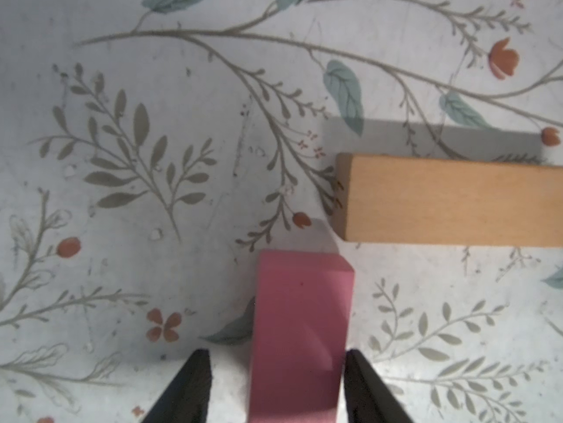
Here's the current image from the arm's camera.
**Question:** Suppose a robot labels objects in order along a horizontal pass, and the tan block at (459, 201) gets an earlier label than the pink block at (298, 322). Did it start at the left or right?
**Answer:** Right.

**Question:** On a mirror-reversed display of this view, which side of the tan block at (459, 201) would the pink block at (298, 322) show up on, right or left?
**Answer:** Right.

